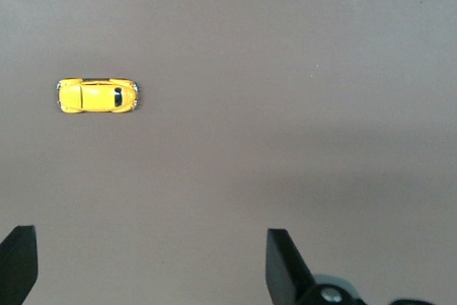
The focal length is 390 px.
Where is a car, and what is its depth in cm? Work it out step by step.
Position in the image: (113, 95)
Endpoints: (57, 95), (138, 95)
Apparent size = 138 - 57 = 81 px
Actual size ≈ 10.9 cm
Distance = focal length * actual size / apparent size = 390 * 10.9 / 81 = 52.5 cm
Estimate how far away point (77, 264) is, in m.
0.59
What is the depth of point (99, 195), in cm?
57.6
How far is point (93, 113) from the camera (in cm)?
56.4
